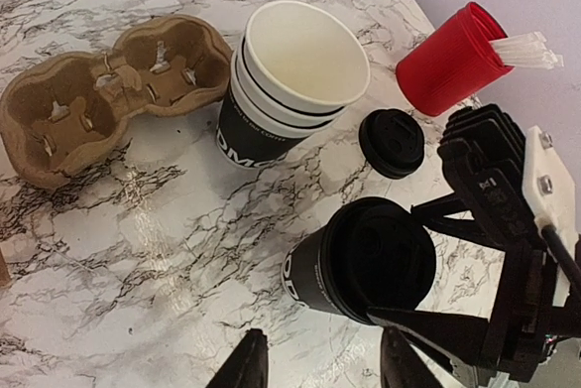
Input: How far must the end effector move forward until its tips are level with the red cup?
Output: Roughly 356 millimetres.
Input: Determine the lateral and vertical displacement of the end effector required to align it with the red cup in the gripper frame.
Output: 175 millimetres right and 47 millimetres up should do it.
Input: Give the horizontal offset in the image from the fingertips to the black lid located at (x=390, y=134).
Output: 81 millimetres right.
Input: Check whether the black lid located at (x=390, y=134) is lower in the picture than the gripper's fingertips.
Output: No.
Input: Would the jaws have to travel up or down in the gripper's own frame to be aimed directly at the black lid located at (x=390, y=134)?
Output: In the tool frame, pointing straight at the black lid located at (x=390, y=134) requires the gripper to move down.
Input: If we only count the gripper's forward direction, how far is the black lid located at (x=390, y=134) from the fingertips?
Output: Still 308 millimetres.
